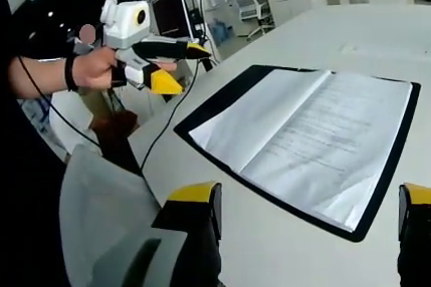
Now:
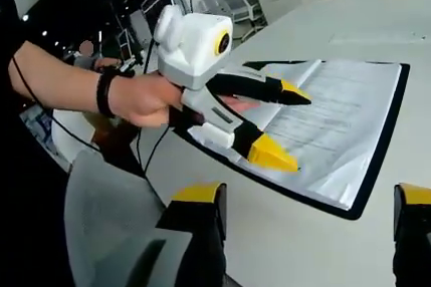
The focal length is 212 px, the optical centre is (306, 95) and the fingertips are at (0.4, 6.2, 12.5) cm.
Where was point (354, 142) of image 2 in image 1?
[362, 163]
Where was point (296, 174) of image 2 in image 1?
[302, 192]
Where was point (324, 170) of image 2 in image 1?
[330, 190]
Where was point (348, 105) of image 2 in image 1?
[357, 123]
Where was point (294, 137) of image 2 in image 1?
[300, 153]
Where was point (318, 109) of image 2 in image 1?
[326, 125]
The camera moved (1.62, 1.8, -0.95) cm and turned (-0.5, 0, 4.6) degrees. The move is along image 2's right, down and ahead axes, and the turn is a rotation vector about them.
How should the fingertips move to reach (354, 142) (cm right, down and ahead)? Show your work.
In image 1: (362, 163)
Lens distortion: too large to triangulate
Depth ≈ 27.4 cm
Right of the camera ≈ 6.5 cm
Down from the camera ≈ 6.2 cm
From the fingertips = (right, down, depth) - fingertips = (6.5, 6.2, 27.4) - (0.4, 6.2, 12.5) = (6.1, 0.0, 14.9) cm
Would the fingertips close on that exact spot? no
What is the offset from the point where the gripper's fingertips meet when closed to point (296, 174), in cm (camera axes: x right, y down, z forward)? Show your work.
In image 1: (302, 192)
Lens distortion: too large to triangulate
Depth ≈ 25.9 cm
Right of the camera ≈ -1.2 cm
Down from the camera ≈ 10.1 cm
From the fingertips = (right, down, depth) - fingertips = (-1.2, 10.1, 25.9) - (0.4, 6.2, 12.5) = (-1.6, 3.9, 13.4) cm
Would the fingertips close on that exact spot? no
